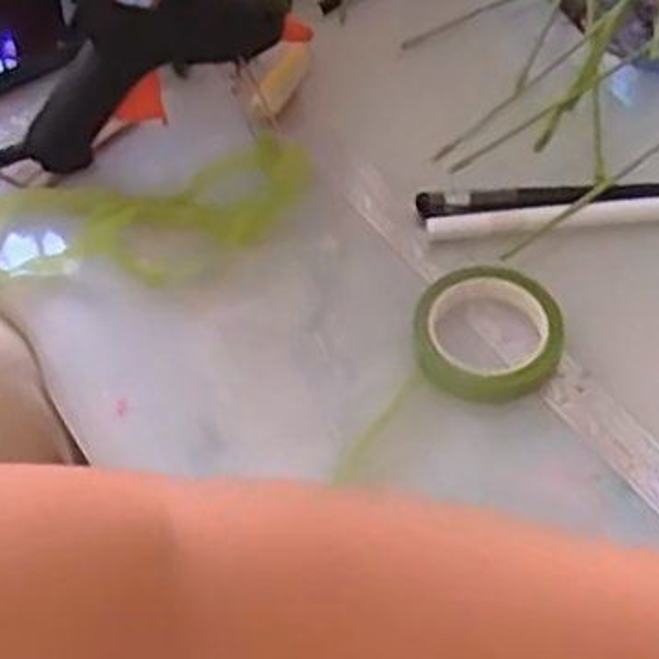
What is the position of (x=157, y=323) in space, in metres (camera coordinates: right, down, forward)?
(-0.075, -0.003, 0.492)

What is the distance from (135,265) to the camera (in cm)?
50.3

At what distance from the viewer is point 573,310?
0.486 metres

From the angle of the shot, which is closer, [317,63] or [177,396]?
[177,396]

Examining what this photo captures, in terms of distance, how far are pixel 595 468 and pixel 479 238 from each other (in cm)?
11.9

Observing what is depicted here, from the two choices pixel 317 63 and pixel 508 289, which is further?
pixel 317 63

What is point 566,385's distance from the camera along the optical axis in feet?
1.532

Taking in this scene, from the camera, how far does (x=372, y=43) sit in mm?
595

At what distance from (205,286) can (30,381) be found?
0.287 ft

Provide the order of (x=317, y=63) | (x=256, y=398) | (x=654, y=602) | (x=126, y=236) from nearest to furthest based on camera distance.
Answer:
(x=654, y=602) → (x=256, y=398) → (x=126, y=236) → (x=317, y=63)

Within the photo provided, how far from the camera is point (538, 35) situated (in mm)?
573

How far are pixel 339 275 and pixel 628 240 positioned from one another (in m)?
0.127

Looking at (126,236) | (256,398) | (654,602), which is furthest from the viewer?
(126,236)

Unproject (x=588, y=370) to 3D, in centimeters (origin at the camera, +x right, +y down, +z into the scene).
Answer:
(10.7, 1.7, 47.2)

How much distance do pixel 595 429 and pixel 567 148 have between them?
0.138 m

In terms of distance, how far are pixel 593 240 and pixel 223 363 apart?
0.171 meters

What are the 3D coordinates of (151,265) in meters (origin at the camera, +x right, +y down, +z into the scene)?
(-0.080, -0.029, 0.505)

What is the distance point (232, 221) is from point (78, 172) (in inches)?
3.50

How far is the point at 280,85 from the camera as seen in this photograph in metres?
0.568

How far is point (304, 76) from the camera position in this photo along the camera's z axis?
57.3 centimetres

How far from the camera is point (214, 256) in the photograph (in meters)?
0.512

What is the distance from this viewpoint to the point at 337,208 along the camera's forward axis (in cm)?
52.4

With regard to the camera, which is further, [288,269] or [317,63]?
[317,63]
